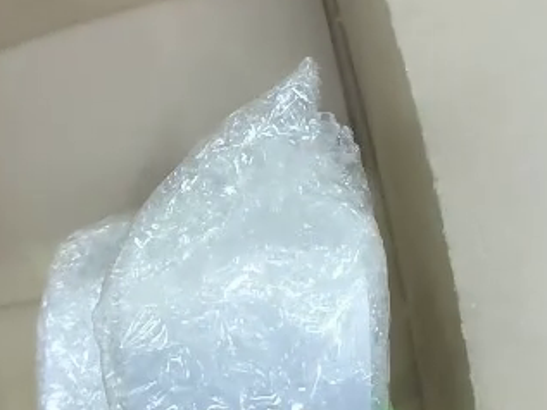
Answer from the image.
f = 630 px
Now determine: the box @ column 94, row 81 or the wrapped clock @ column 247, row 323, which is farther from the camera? the box
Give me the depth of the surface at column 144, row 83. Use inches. about 10.7 inches
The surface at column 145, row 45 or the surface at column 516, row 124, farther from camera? the surface at column 145, row 45
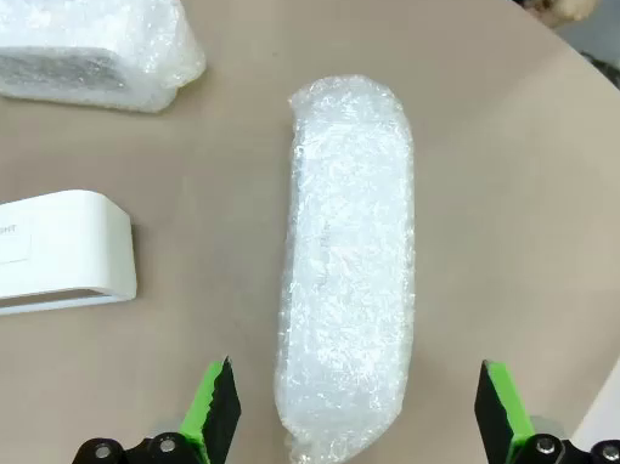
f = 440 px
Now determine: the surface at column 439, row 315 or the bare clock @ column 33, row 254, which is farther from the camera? the surface at column 439, row 315
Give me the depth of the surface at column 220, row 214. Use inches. about 10.2 inches
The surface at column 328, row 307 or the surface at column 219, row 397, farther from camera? the surface at column 328, row 307
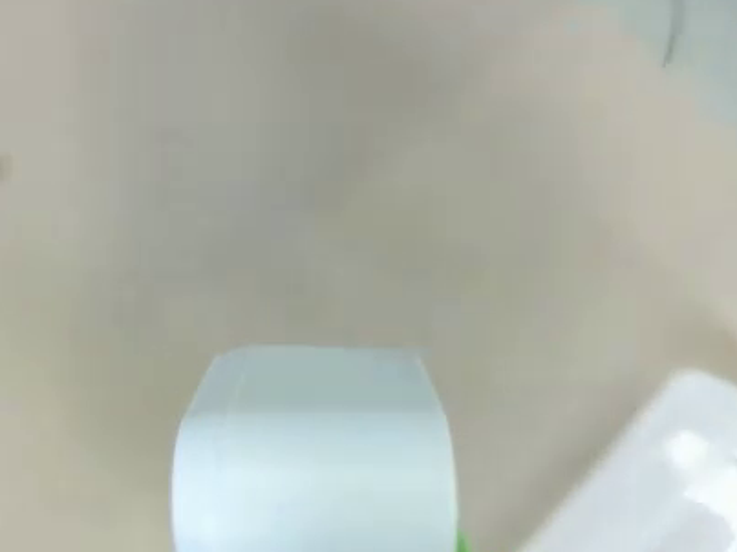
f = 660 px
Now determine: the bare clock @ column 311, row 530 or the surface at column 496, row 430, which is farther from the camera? the surface at column 496, row 430
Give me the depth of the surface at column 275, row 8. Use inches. about 12.7 inches
